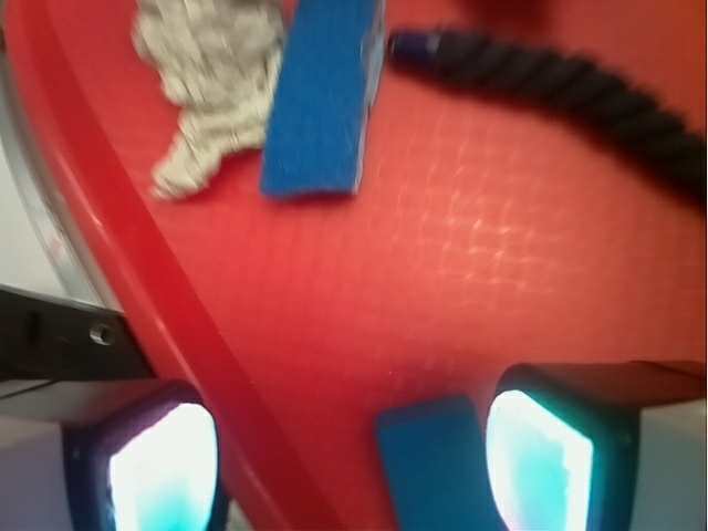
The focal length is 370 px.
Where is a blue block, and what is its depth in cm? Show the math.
Location: (325, 93)
Edge pixels: (277, 89), (370, 106)
Size in pixels = √((370 - 277)² + (106 - 89)²) = 95 px
Actual size ≈ 2.9 cm
Depth = focal length × actual size / size in pixels = 370 × 2.9 / 95 = 11.3 cm
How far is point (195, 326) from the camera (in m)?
0.121
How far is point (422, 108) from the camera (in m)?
0.122
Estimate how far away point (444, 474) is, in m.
0.101
